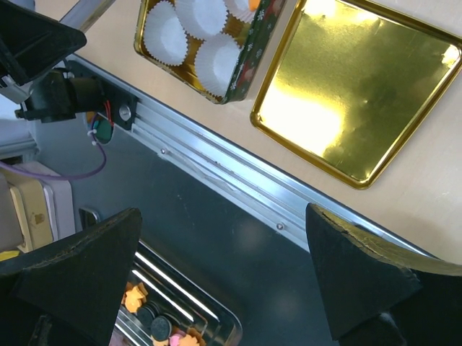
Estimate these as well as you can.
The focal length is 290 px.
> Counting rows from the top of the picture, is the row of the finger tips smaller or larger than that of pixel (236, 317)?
Smaller
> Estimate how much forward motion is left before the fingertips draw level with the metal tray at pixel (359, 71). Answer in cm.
20.3 cm
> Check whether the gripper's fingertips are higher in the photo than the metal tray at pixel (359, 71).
No
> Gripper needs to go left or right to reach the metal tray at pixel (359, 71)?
Right
